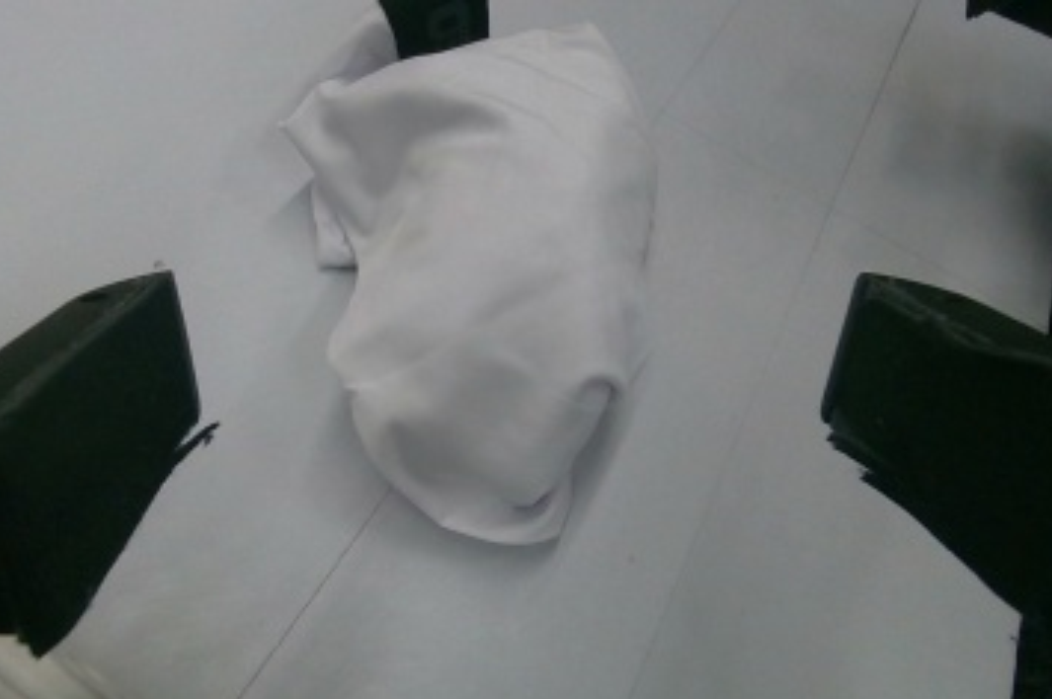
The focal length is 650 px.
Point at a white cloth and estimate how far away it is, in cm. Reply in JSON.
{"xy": [475, 149], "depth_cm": 18.6}
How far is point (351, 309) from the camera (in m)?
0.190
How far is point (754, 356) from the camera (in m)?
0.253
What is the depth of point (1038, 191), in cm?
33.6
